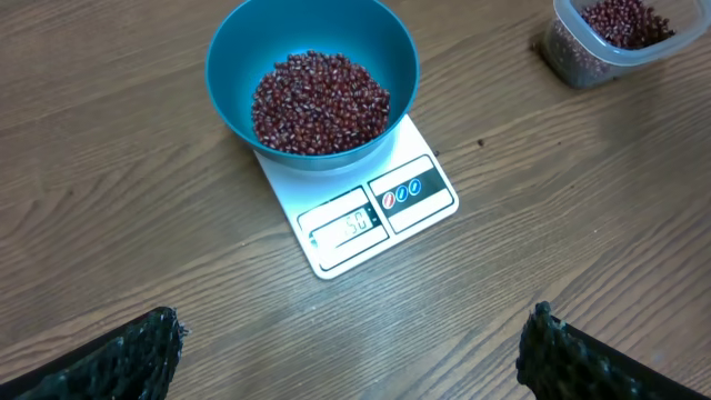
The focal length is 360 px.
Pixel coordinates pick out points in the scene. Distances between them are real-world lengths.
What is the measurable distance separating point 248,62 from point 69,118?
206mm

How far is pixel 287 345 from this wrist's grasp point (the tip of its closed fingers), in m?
0.24

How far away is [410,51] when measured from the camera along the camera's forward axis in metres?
0.30

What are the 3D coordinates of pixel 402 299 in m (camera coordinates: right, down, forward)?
(0.041, 0.089, 0.326)

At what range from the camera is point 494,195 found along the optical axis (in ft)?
1.20

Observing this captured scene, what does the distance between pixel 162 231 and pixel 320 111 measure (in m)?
0.18

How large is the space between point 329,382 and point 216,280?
13.2 centimetres

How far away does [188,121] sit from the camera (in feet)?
1.23

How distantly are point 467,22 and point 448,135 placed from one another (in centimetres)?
16.3

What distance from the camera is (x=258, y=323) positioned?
312 millimetres

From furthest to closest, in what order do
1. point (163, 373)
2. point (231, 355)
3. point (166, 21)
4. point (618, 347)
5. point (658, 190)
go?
point (166, 21) → point (658, 190) → point (618, 347) → point (231, 355) → point (163, 373)

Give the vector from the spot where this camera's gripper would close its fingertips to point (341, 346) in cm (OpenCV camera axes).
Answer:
(-1.2, 9.1, 21.5)

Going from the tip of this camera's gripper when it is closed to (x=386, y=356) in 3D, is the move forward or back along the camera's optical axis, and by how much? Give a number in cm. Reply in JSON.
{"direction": "forward", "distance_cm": 21.4}

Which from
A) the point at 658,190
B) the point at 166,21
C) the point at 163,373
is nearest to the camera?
the point at 163,373

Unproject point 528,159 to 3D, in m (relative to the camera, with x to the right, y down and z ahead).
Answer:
(0.182, -0.044, 0.382)

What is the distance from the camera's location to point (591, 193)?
0.37 m

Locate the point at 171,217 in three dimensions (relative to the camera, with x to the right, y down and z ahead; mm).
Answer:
(-175, 15, 339)

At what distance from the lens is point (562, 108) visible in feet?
1.33

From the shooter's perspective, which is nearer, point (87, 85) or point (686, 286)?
point (686, 286)

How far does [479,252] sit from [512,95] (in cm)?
19.1

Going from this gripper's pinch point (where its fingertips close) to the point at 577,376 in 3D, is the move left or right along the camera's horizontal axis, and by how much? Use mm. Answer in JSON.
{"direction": "right", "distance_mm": 48}

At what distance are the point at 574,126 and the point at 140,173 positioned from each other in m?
0.46

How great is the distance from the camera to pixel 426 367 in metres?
0.31

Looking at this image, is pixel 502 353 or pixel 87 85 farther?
pixel 87 85

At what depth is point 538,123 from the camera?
398 millimetres

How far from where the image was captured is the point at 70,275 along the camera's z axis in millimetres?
316

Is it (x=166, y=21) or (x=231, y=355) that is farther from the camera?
(x=166, y=21)
